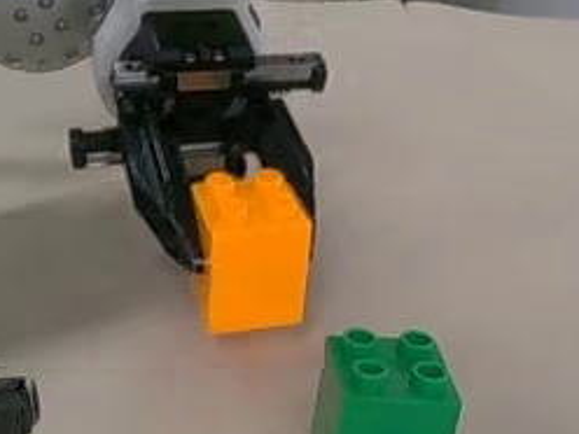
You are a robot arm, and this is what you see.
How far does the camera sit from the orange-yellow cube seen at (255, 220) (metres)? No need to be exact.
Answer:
0.30 metres
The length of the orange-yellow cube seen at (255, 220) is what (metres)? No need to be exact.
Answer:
0.05 metres
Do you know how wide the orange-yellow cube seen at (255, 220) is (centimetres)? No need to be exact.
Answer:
3 centimetres
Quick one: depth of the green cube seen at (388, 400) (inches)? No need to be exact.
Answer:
9 inches
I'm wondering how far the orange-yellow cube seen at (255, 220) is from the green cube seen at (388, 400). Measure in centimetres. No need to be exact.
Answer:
9 centimetres
